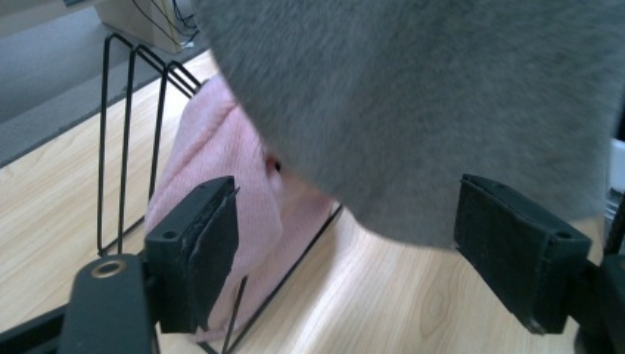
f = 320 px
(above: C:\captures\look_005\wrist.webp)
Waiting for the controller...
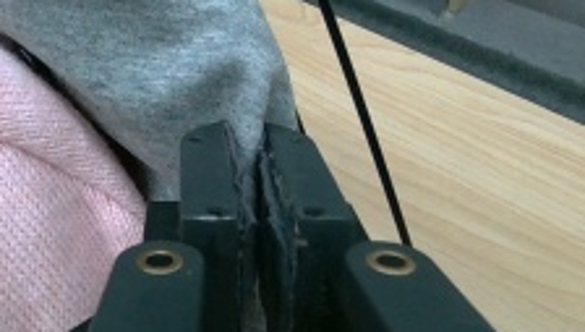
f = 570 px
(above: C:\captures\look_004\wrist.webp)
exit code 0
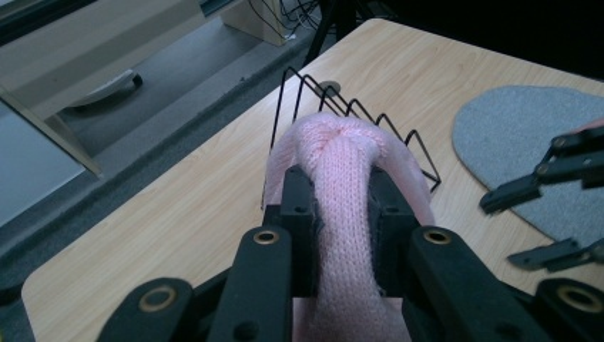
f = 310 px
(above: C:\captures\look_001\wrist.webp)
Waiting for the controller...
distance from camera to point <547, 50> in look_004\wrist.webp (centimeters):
135.7
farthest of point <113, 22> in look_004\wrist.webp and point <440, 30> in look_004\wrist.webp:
point <440, 30> in look_004\wrist.webp
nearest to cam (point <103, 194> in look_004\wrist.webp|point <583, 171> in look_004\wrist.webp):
point <103, 194> in look_004\wrist.webp
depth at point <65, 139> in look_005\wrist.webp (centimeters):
38.9
